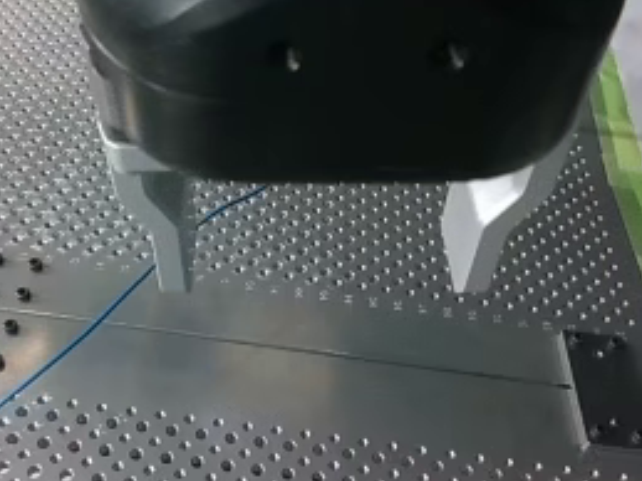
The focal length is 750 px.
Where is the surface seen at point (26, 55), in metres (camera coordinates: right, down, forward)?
(-0.300, -0.188, 0.750)

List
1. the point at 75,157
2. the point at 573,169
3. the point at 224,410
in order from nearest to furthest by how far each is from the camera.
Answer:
the point at 224,410 < the point at 75,157 < the point at 573,169

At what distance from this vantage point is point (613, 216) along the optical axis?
2.362 ft

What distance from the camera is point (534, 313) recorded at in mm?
624

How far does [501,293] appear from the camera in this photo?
63.2cm

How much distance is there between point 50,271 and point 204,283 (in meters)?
0.119

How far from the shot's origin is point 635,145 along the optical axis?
0.806m

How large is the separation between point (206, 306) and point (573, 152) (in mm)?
421

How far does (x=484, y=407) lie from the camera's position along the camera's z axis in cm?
55.3

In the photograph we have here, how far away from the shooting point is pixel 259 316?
0.575 metres

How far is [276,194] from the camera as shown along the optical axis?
0.670 metres

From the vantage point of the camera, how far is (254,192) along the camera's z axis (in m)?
0.668

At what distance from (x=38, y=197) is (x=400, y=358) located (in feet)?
1.073

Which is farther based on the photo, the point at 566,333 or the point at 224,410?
the point at 566,333

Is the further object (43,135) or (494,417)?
(43,135)

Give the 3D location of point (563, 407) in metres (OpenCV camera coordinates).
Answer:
(0.177, 0.122, 0.565)

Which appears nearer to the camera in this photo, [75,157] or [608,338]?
[608,338]

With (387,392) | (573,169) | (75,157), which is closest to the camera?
(387,392)

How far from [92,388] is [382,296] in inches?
9.33

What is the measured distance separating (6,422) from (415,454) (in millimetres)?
275

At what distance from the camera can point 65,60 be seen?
75.4 cm

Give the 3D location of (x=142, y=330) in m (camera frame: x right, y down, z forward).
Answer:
(-0.132, 0.067, 0.547)
